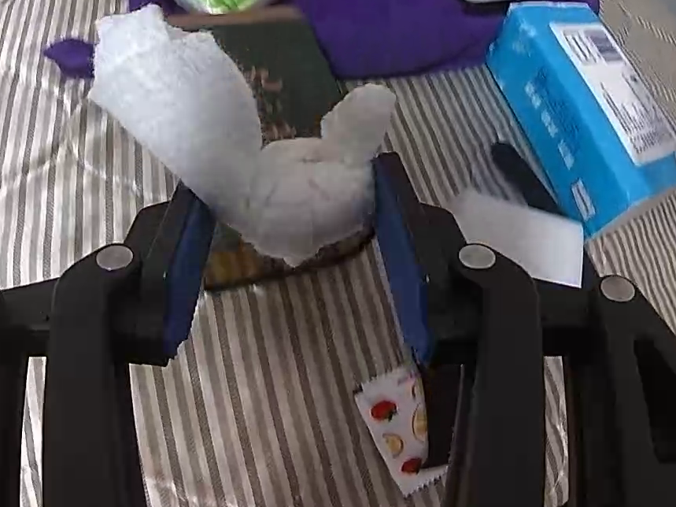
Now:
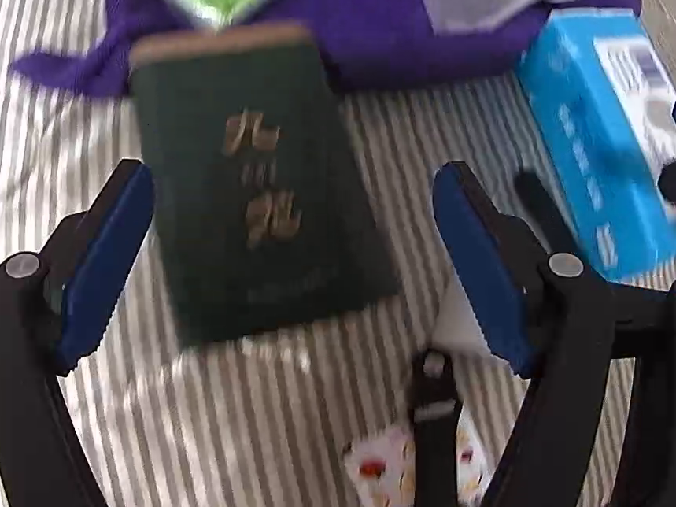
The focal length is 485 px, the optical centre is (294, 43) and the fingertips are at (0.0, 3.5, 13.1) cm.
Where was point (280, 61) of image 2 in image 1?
[283, 36]
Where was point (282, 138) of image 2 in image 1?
[286, 107]
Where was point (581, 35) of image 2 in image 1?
[538, 20]
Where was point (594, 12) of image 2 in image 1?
[550, 4]
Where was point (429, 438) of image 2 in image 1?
[435, 378]
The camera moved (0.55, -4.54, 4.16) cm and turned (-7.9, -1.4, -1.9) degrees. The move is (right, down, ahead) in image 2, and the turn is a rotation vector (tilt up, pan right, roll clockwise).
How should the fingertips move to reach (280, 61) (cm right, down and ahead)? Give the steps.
In image 1: (283, 36)
Lens distortion: small
With the camera's turn undone = (283, 36) rotated by (7.9, 1.4, 1.9) degrees = (296, -32)
Disparity in y = -32 - 61 = -93 px
Pixels from centre = -32 - 43 = -75 px
Depth = (focal length * move down - pixels from centre * move ahead) / disparity = (485 * (-4.54) - (-75) * 4.16) / (-93) = (-2201.9 - (-312)) / (-93) = -1889.9 / (-93) = 20.3 cm
Right of the camera = (x - centre x) * depth / focal length = (280 - 294) * 20.3 / 485 = -0.6 cm
Down from the camera = (y - centre y) * depth / focal length = (61 - 43) * 20.3 / 485 = 0.8 cm
From the fingertips = (right, down, depth) - fingertips = (-0.6, 0.8, 20.3) - (0.0, 3.5, 13.1) = (-0.6, -2.7, 7.2) cm
Would the fingertips close on that exact spot? no
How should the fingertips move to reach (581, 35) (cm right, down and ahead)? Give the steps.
In image 1: (538, 20)
Lens distortion: significant, but it mostly cancels in the depth
With the camera's turn undone = (538, 20) rotated by (7.9, 1.4, 1.9) degrees = (559, -40)
Disparity in y = -40 - 35 = -75 px
Pixels from centre = -40 - 43 = -83 px
Depth = (focal length * move down - pixels from centre * move ahead) / disparity = (485 * (-4.54) - (-83) * 4.16) / (-75) = (-2201.9 - (-345.28)) / (-75) = -1856.62 / (-75) = 24.8 cm
Right of the camera ~ 16.9 cm
Down from the camera ~ -0.4 cm
From the fingertips = (right, down, depth) - fingertips = (16.9, -0.4, 24.8) - (0.0, 3.5, 13.1) = (16.9, -3.9, 11.7) cm
Would the fingertips close on that exact spot? no
